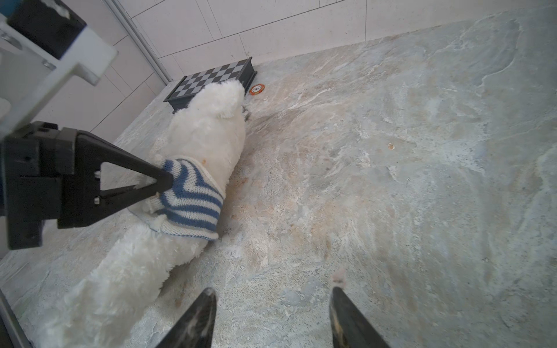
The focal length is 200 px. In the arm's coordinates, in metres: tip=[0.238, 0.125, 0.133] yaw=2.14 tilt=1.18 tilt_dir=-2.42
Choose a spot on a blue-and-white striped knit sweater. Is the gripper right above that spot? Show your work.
Blue-and-white striped knit sweater: pixel (182, 212)
Where the gripper would land: (311, 328)
Offset right in the image: about -0.110 m
Offset up in the image: about 0.095 m
Image right, in the arm's axes = (cos(yaw), sin(yaw)) = (cos(2.14), sin(2.14)) = (-0.539, 0.842)
Image up, in the arm's axes = (-sin(yaw), cos(yaw)) = (-0.842, -0.539)
Move = offset right * image right + offset up * image up = -0.110 * (-0.539, 0.842) + 0.095 * (-0.842, -0.539) = (-0.021, -0.144) m
Goal = tip + move = (0.238, 0.125) + (-0.021, -0.144) = (0.217, -0.019) m
Length of the move = sqrt((-0.021)^2 + (-0.144)^2) = 0.146 m
Lined up (within 0.02 m)? 0.146 >= 0.02, so no
